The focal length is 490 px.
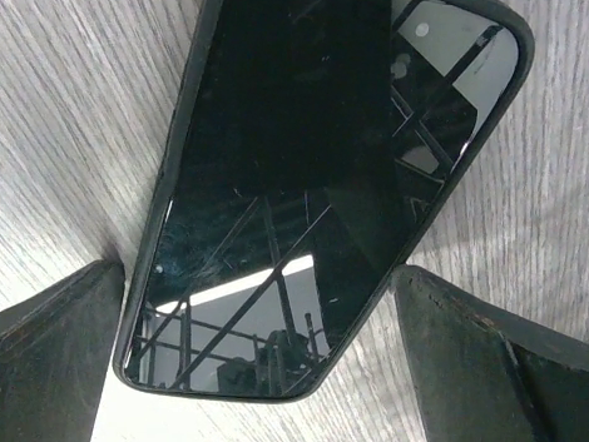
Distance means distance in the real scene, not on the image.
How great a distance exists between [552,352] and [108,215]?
110mm

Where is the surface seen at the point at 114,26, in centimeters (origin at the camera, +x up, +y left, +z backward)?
(4.2, 3.9, -10.4)

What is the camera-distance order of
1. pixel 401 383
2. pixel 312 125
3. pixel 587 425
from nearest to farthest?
pixel 587 425, pixel 312 125, pixel 401 383

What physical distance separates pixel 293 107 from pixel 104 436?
167 mm

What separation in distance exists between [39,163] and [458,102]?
0.344ft

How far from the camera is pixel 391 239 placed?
0.14 meters

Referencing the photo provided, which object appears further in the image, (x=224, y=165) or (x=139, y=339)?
(x=139, y=339)

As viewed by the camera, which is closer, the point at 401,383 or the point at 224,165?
the point at 224,165

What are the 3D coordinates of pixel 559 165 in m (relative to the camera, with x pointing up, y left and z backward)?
(0.016, -0.077, -0.147)

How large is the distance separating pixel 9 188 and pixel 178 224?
4.6 centimetres

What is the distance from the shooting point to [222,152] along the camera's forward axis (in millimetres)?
116

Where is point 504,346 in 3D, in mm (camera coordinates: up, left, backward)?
(-21, -35, -85)

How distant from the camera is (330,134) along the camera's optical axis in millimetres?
119

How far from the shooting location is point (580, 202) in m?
0.16

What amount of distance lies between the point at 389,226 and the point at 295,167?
0.113 feet

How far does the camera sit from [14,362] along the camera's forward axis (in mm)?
82

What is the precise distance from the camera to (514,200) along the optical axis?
15.3 centimetres

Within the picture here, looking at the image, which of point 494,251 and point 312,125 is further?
point 494,251

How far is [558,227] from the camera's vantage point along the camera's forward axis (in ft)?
0.54

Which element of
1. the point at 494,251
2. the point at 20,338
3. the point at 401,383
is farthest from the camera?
the point at 401,383

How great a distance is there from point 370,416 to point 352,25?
0.17 meters

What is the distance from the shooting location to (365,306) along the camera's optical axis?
0.16m

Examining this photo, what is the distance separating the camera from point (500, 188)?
149mm
